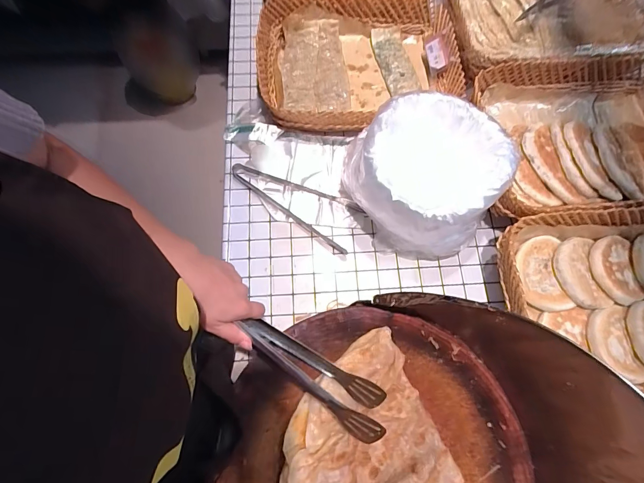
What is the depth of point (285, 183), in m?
0.668
